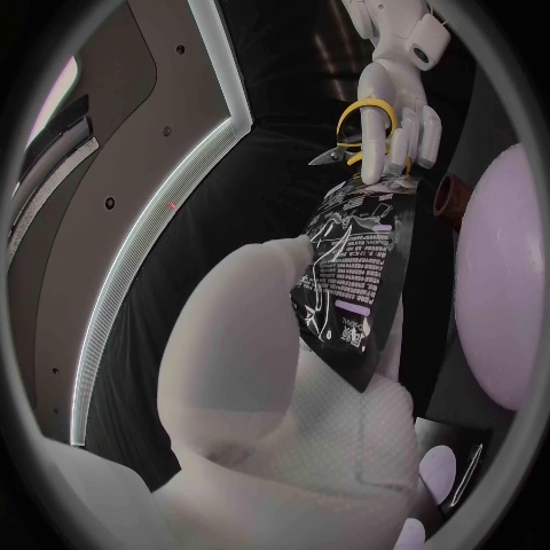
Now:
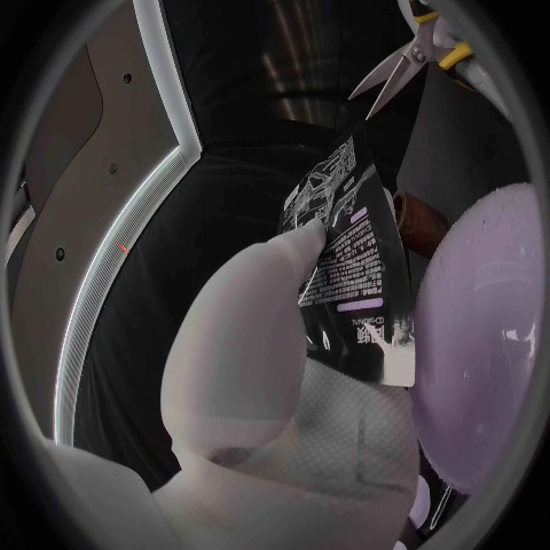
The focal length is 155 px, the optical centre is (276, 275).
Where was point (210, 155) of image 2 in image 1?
[260, 128]
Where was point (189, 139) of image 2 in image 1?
[241, 111]
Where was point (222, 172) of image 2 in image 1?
[273, 145]
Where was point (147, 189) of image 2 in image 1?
[198, 155]
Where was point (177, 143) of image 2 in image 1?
[228, 114]
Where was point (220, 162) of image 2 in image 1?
[270, 136]
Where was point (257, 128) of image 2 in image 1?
[309, 107]
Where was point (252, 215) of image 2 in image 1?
[301, 188]
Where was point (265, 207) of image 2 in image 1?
[314, 182]
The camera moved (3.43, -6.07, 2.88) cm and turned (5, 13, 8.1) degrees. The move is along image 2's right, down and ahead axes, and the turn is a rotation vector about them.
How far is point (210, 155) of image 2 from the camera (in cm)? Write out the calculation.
In image 1: (260, 128)
Lens distortion: too large to triangulate
Depth ≈ 119.7 cm
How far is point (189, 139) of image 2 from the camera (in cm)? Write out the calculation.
In image 1: (241, 111)
Lens distortion: too large to triangulate
Depth ≈ 98.9 cm
